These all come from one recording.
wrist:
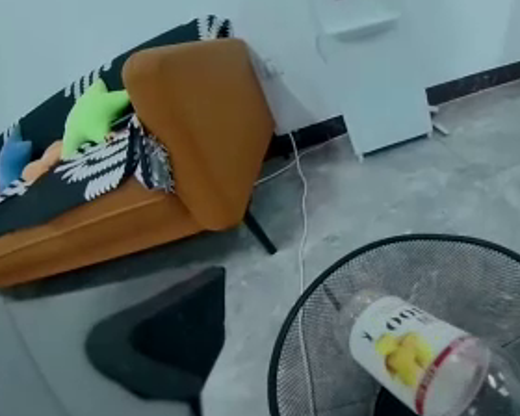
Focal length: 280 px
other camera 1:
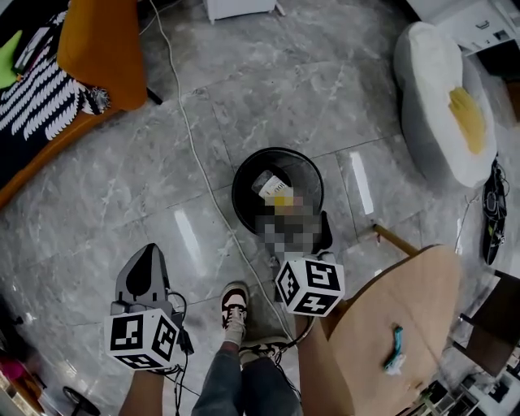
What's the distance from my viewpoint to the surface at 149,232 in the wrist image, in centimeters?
It's 70.1 centimeters away.
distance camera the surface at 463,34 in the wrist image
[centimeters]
Estimated at 78.8 centimeters.
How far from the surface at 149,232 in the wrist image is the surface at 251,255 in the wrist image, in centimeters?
Around 25.9 centimeters, point to point.
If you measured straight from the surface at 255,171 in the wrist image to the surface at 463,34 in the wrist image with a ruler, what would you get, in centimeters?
I'd say 101.5 centimeters.
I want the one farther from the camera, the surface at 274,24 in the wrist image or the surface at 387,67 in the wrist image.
It would be the surface at 274,24 in the wrist image.
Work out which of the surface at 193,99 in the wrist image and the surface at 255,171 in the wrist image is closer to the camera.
Going with the surface at 193,99 in the wrist image.
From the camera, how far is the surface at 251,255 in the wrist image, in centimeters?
It's roughly 79.8 centimeters from the lens.
